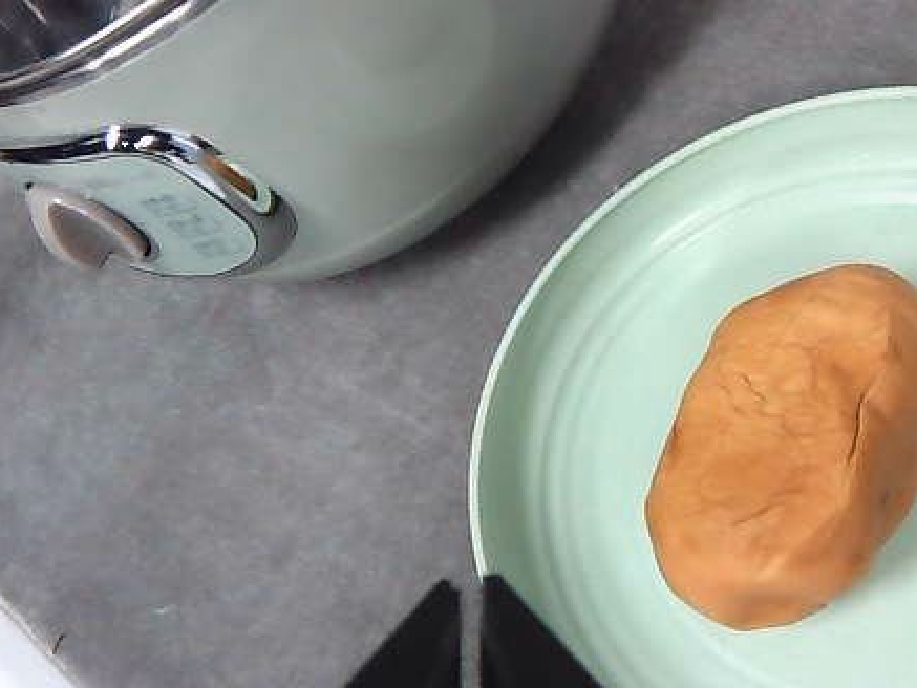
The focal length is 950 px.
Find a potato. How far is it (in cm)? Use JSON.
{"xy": [808, 443], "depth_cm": 20.5}
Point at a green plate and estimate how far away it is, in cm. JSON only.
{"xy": [615, 303], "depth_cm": 29.2}
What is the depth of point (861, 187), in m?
0.270
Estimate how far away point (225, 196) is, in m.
0.278
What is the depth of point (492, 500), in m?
0.273
